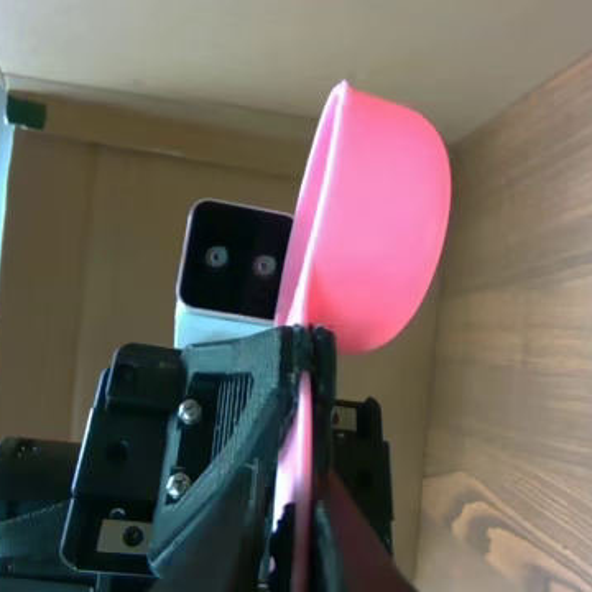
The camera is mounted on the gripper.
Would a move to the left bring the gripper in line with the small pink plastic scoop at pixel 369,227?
no
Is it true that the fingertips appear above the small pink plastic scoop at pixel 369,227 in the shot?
No.
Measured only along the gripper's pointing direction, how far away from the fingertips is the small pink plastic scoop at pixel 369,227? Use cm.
It's 4.0 centimetres.
